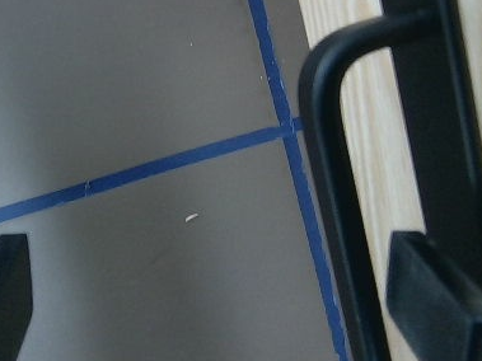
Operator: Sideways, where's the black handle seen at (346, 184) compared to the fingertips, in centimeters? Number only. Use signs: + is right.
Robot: 3.2
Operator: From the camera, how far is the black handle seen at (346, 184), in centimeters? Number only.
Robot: 14.2
